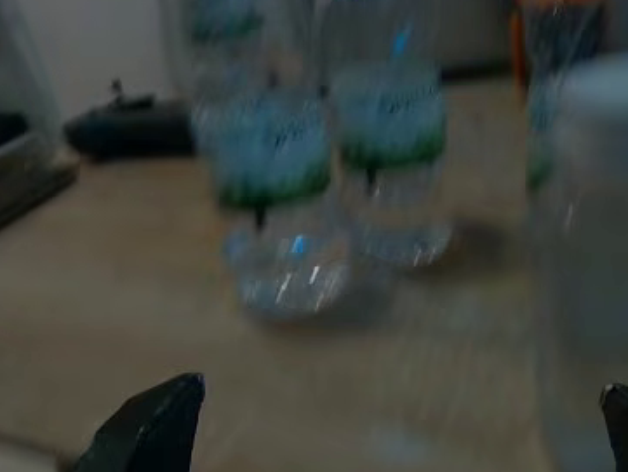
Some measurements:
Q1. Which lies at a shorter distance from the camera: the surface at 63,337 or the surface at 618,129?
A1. the surface at 618,129

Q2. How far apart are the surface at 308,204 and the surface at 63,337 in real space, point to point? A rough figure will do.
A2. approximately 16 centimetres

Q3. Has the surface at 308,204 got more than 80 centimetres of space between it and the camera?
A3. no

